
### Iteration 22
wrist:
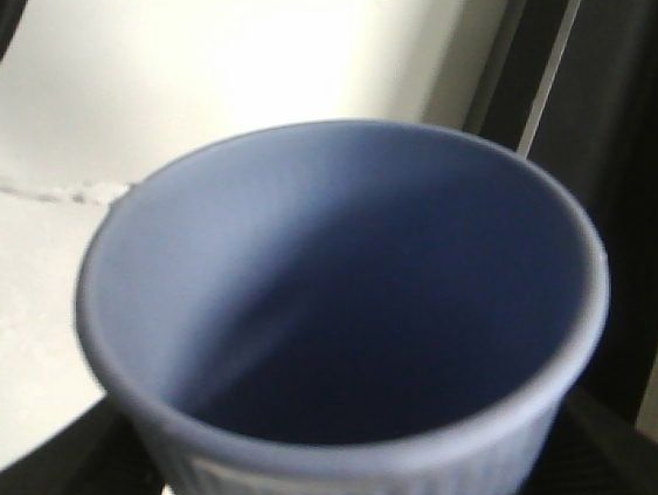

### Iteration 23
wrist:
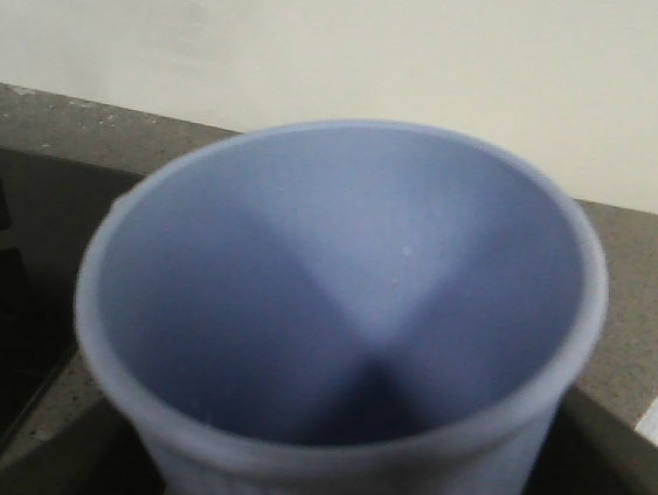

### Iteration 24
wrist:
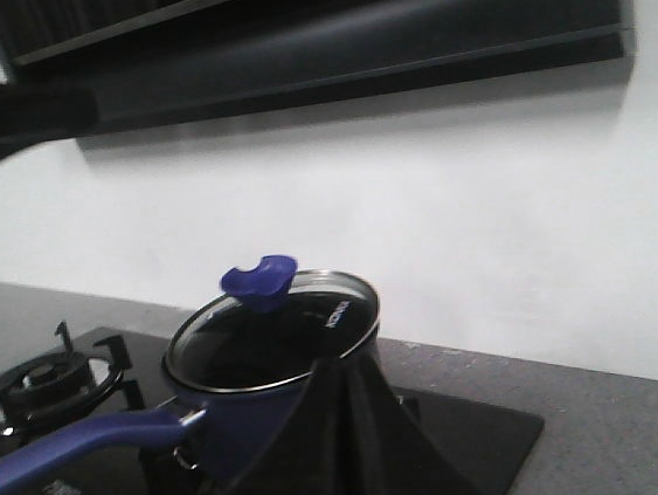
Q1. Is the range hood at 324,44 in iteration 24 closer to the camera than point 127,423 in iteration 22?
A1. No

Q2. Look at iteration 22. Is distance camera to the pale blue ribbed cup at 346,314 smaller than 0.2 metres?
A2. Yes

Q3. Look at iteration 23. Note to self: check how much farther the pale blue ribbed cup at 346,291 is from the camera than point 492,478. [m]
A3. 0.061 metres

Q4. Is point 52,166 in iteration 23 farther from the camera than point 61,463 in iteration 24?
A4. Yes

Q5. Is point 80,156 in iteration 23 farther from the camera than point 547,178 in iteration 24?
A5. No

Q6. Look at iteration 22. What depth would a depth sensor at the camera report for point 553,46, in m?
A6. 0.303 metres

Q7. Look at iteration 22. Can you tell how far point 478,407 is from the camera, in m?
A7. 0.120 metres

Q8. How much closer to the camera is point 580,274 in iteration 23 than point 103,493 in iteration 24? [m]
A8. 0.456 metres

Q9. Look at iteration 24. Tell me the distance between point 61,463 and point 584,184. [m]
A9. 0.471 metres

